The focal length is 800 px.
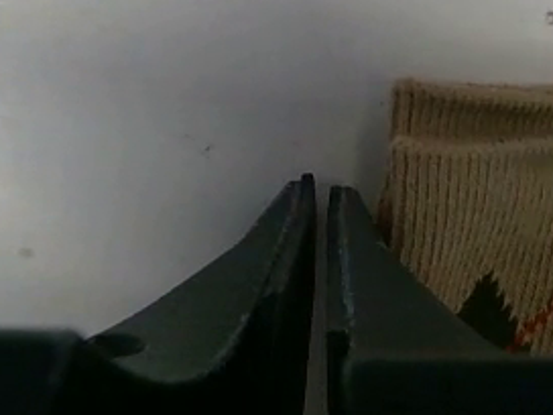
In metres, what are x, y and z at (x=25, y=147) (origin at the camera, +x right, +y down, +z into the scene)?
(-0.043, -0.011, 0.140)

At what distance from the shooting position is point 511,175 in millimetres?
153

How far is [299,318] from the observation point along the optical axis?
0.293ft

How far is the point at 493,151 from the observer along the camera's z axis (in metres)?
0.15

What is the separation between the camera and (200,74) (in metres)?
0.14

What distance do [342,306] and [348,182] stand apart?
0.221 feet

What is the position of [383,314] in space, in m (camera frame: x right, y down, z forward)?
(0.012, 0.011, 0.088)

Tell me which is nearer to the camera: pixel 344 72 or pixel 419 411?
pixel 419 411

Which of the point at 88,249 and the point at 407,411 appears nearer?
the point at 407,411

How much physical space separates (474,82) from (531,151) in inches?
0.72

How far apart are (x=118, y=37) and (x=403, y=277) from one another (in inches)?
2.75

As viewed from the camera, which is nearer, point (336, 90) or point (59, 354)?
point (59, 354)

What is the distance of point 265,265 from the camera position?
10.3 centimetres

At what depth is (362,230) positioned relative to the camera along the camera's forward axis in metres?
0.12

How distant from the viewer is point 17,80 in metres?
0.14

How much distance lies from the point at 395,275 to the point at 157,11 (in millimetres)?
68

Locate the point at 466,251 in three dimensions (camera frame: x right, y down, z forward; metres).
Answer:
(0.037, 0.008, 0.155)

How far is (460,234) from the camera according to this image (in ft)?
0.51

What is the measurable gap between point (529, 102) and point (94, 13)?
0.276ft

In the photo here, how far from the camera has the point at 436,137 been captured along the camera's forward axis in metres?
0.15

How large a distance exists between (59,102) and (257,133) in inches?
1.39
